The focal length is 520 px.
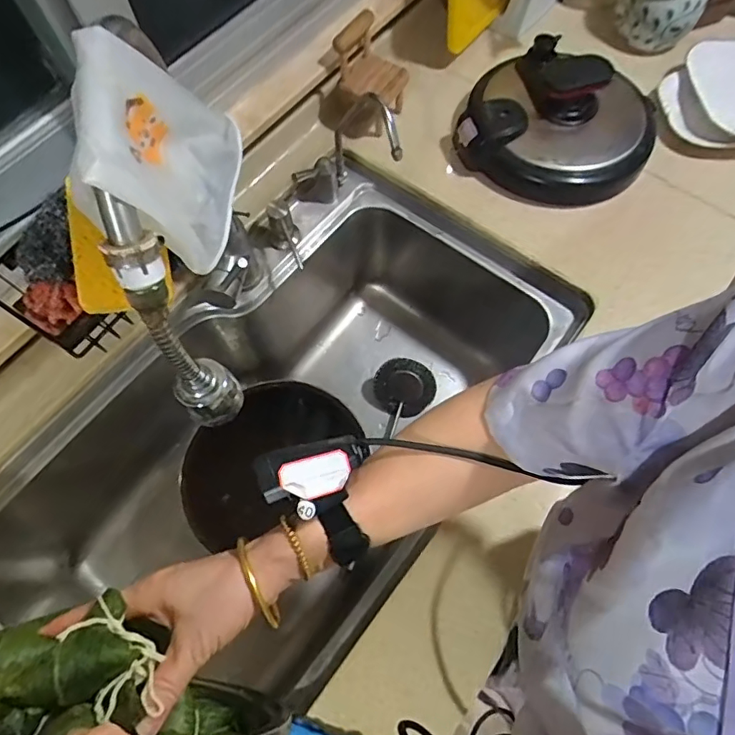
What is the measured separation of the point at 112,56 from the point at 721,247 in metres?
0.700

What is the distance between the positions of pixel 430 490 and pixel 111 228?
0.262 metres

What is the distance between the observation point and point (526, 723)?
14.09 inches

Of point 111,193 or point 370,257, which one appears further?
point 370,257

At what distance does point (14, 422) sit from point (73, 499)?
7.53 inches

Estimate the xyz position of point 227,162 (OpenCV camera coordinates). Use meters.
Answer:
(-0.102, -0.149, 0.375)

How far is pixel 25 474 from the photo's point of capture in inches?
23.91

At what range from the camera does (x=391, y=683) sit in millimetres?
490

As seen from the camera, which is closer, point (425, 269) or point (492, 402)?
point (492, 402)

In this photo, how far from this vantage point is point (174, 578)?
33.8cm

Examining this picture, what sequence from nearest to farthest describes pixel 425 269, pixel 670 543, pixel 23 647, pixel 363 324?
pixel 670 543, pixel 23 647, pixel 425 269, pixel 363 324

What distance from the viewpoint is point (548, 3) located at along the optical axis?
0.921 metres

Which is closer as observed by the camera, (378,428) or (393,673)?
(393,673)

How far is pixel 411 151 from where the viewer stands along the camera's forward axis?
0.753m

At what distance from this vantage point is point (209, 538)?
0.630 meters

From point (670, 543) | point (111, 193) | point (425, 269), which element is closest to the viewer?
point (670, 543)

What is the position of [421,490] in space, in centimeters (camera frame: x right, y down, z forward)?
(3.8, 8.6, 36.3)

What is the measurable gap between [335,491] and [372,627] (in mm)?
243

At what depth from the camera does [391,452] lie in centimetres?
35.6

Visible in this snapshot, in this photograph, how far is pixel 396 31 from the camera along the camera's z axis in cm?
80.1

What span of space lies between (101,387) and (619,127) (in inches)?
29.86

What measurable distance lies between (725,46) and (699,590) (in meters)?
0.789

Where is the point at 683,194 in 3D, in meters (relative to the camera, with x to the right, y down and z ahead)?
(0.422, -0.232, 0.692)
